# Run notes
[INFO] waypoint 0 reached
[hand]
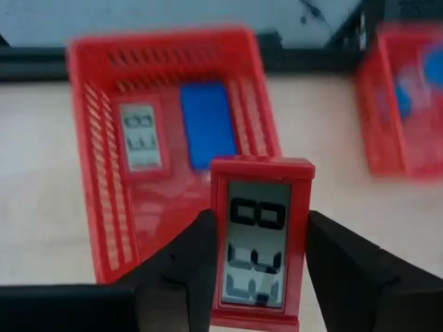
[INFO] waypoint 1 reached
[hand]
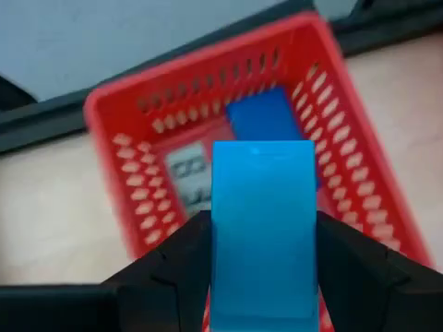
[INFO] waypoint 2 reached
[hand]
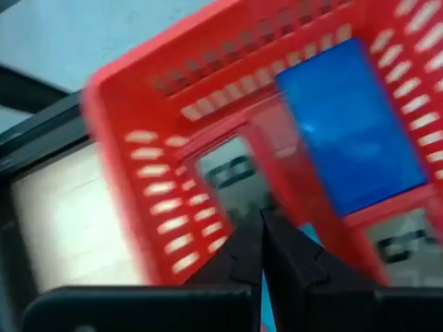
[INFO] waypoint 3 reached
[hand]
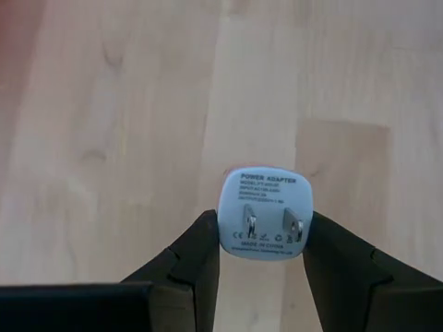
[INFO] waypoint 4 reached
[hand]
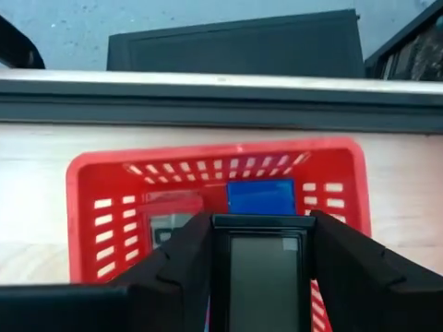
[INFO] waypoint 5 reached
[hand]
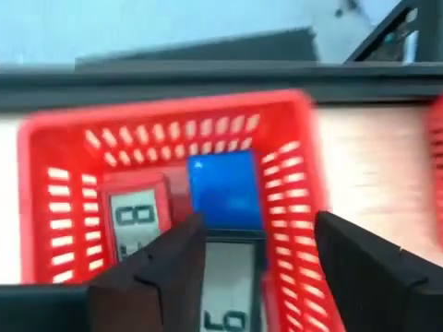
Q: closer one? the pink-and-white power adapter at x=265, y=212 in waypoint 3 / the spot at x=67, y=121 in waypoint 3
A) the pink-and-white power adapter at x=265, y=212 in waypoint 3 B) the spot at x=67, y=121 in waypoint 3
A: A
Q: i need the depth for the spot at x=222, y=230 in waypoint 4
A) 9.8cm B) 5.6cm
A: A
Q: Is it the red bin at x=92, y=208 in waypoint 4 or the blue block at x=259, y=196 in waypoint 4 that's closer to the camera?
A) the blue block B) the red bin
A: B
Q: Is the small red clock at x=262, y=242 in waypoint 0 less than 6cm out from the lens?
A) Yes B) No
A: B
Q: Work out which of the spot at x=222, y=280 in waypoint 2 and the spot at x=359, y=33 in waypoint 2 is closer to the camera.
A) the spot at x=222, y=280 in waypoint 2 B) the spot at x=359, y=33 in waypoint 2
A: A
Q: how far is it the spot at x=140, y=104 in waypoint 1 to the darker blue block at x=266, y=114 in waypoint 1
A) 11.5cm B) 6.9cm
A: B
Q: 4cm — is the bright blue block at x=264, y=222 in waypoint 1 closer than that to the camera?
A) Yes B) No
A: B
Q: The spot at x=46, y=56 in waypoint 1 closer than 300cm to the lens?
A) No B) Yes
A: B
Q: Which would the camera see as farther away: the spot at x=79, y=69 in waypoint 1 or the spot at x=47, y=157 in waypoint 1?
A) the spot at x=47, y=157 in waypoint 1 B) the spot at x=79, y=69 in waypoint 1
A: B
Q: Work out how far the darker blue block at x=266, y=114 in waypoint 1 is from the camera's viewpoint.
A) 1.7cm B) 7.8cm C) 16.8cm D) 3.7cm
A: C
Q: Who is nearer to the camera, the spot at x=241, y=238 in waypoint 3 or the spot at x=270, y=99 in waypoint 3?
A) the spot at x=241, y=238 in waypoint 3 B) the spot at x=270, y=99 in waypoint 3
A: A
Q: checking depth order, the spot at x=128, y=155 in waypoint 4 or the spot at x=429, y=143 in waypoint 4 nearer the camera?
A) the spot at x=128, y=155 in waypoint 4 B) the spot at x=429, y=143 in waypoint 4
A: A
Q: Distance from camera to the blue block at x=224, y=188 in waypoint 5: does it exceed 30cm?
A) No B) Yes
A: A
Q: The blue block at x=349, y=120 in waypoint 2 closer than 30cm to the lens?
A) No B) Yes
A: B
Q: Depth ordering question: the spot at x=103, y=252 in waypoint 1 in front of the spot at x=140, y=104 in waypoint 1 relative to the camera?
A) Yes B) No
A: B
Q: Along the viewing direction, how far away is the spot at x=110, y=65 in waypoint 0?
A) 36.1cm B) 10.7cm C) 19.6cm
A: C
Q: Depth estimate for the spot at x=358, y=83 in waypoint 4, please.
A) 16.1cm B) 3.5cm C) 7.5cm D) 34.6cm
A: A
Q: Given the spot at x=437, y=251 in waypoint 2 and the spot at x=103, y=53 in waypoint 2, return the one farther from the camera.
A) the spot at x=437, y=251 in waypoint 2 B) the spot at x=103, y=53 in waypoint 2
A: B
